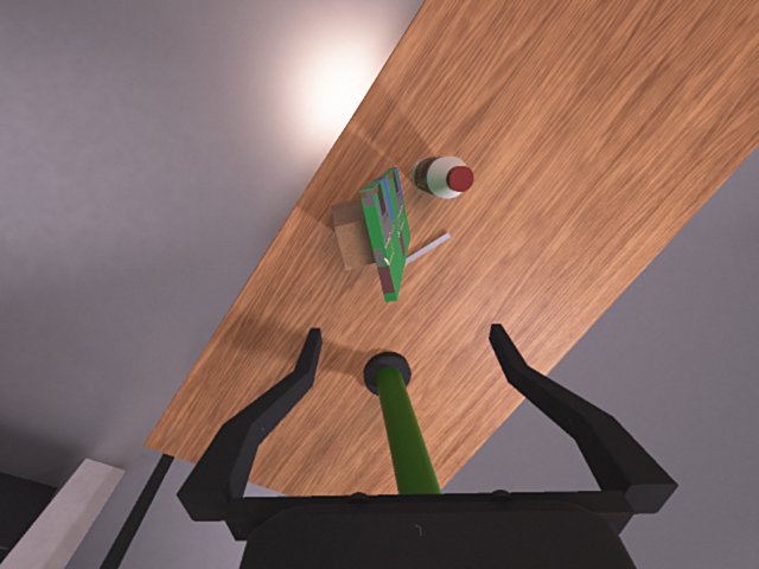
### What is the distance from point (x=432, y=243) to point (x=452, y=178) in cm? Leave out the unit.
17.3

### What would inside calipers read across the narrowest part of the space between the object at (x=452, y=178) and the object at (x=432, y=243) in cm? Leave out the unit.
7.1

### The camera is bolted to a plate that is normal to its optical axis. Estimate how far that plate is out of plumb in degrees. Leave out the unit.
68

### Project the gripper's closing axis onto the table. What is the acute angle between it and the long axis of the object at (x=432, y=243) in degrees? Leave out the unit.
29

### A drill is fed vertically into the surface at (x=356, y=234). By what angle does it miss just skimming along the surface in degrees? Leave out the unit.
90

